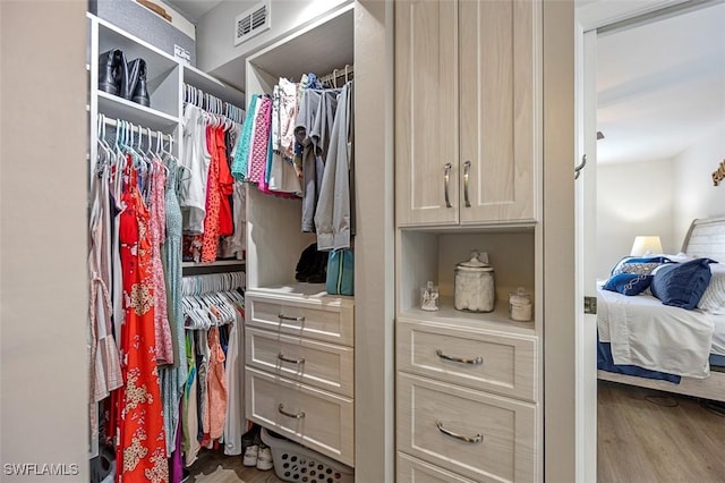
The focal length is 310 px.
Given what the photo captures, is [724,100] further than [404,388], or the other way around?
[724,100]

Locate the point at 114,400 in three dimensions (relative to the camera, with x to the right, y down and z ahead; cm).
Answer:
(-98, 63, 122)

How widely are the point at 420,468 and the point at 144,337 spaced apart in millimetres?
1144

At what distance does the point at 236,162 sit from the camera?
1455 millimetres

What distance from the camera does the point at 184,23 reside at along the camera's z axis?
5.82 feet

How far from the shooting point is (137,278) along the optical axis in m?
1.22

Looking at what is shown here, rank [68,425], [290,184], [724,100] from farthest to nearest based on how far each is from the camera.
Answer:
[724,100] > [290,184] > [68,425]

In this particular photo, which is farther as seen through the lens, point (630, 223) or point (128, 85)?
point (630, 223)

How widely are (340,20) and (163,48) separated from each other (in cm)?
102

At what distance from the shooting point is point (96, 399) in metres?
1.08

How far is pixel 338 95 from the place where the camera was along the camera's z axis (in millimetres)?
1351

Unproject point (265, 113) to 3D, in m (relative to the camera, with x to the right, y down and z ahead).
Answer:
(-0.46, -0.61, 1.47)

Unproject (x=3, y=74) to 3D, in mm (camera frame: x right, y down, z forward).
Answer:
(-315, -147, 271)

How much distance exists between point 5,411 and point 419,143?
1113mm

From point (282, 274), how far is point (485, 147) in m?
1.28

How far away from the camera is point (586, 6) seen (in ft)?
3.37

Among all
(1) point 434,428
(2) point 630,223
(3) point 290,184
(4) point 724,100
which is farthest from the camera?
(2) point 630,223

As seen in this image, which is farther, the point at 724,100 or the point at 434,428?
the point at 724,100

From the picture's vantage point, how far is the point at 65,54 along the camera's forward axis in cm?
29

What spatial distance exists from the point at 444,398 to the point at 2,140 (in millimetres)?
1143

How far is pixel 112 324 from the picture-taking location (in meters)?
1.18

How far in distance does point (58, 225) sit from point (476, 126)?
1039 mm

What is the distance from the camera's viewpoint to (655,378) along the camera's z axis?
2053 mm
